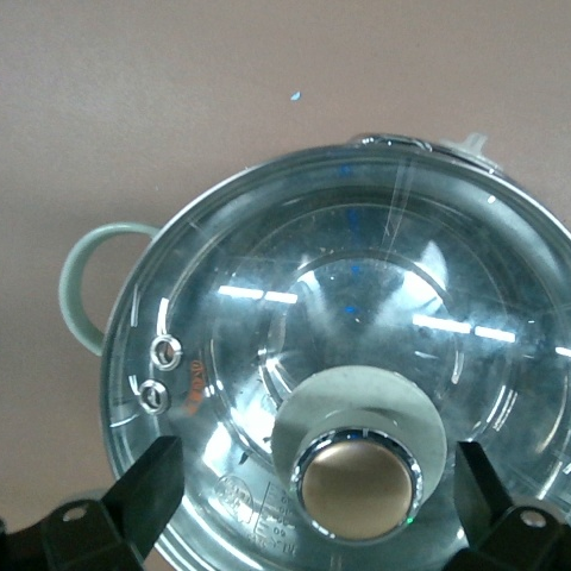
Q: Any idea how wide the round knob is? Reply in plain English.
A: The round knob measures 3.6 cm across.
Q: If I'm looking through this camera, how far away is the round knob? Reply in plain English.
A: In this image, the depth of the round knob is roughly 14.9 cm.
